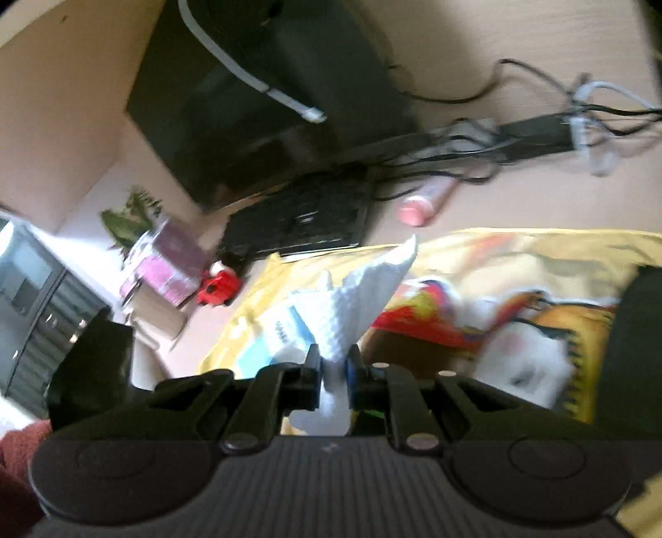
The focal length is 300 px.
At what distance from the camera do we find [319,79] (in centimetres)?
30.5

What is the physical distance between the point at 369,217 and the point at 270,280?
18.1 cm

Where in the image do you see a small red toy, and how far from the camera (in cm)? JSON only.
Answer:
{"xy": [217, 285], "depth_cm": 51.4}

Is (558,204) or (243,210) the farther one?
(243,210)

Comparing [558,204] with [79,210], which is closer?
[558,204]

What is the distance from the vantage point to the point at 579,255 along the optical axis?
0.647ft

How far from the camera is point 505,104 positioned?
0.331 metres

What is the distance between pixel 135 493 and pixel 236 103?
0.496 metres

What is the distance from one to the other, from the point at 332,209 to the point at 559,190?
11.77 inches

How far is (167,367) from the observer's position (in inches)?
21.10

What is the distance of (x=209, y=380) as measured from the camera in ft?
0.262

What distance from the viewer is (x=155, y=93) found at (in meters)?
0.477

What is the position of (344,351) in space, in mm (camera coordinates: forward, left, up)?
(124, -6, -29)

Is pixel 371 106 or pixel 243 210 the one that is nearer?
pixel 371 106

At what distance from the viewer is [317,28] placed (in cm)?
24.9

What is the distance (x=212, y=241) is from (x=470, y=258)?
0.751 metres

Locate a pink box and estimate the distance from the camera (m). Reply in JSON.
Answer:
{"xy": [165, 269], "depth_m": 0.615}

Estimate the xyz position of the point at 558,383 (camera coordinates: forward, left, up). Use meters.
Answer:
(0.158, -0.154, -0.070)

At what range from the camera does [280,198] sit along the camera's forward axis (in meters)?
0.547
